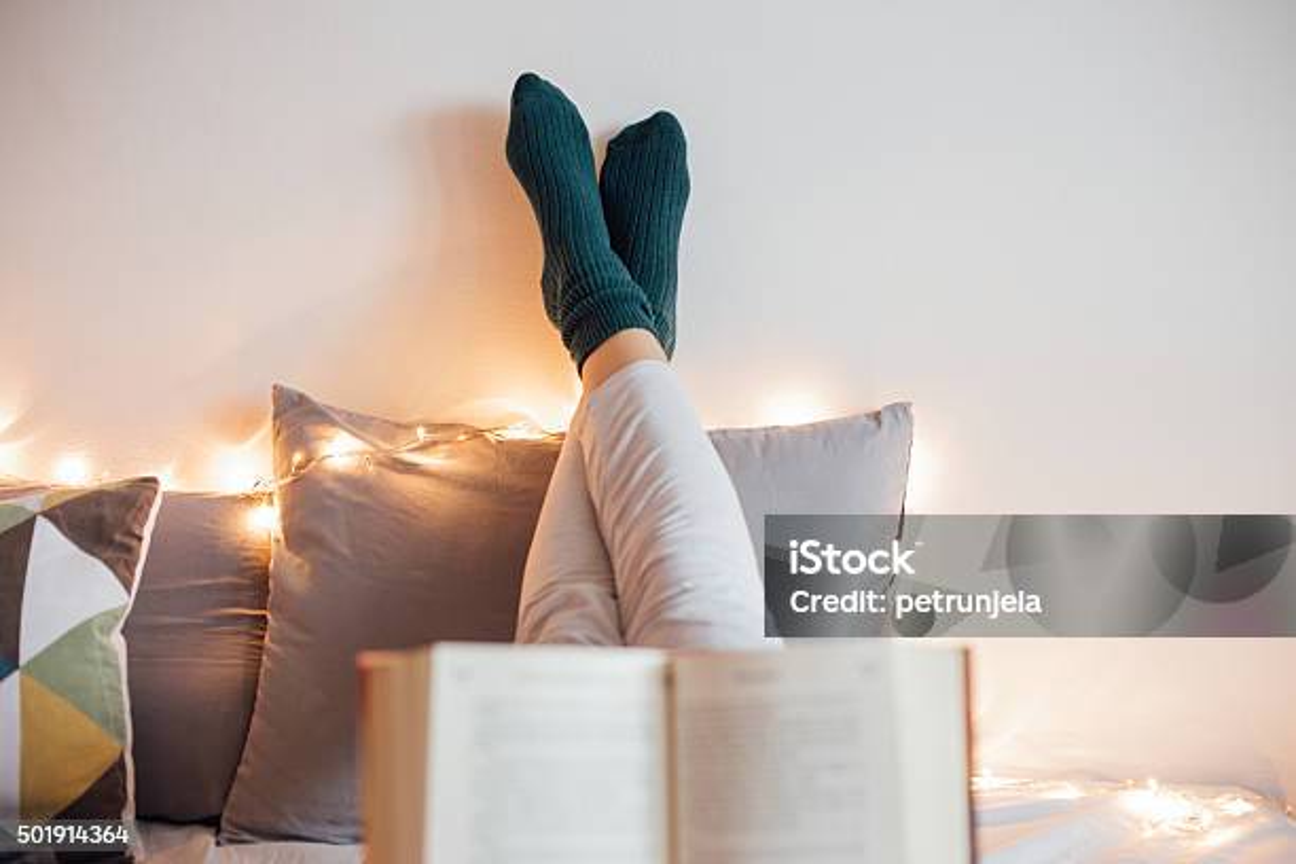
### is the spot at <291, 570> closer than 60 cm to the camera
no

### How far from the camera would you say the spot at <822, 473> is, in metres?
1.454 m, roughly.

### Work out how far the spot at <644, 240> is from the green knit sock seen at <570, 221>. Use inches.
They're about 3.2 in apart.

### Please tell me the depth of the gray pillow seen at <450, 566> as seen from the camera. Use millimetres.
It's roughly 1411 mm from the lens.

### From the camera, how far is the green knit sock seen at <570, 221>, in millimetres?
Depth: 1548 mm.

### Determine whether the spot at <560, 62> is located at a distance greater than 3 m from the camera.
no

